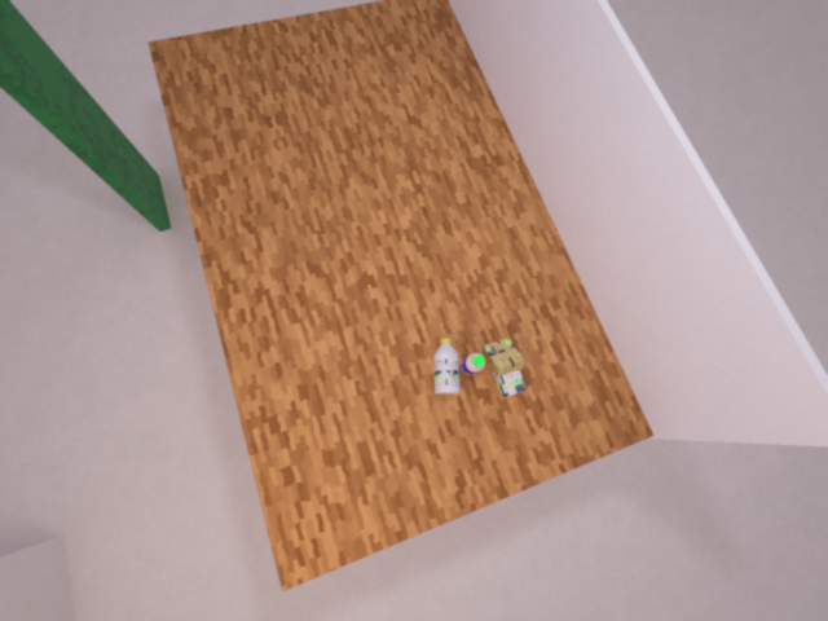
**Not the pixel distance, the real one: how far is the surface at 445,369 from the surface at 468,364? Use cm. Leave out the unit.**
6

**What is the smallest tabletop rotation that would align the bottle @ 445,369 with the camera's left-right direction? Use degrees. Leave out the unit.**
90

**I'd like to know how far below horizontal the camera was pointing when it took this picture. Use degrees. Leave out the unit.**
73

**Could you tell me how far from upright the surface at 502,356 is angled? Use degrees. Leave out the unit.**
58

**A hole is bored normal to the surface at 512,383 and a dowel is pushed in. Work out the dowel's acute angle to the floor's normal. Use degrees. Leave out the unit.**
0

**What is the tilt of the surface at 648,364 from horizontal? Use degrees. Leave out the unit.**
90

